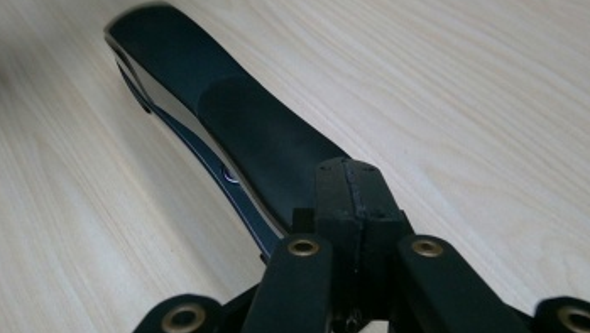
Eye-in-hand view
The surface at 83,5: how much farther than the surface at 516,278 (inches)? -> Close to 4.8 in.
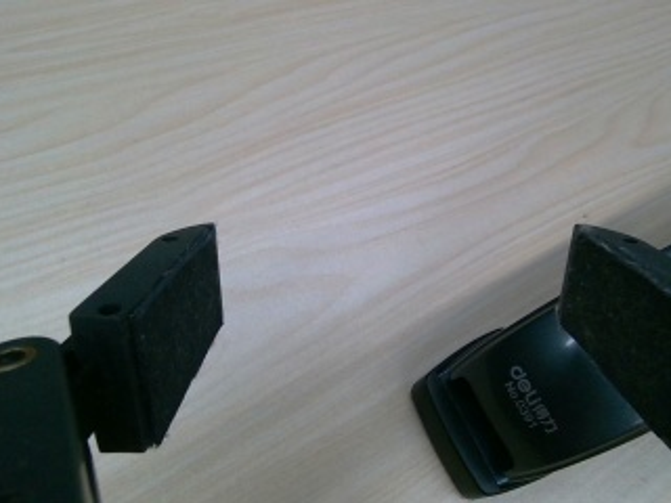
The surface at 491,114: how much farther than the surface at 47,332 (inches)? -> Close to 3.5 in.
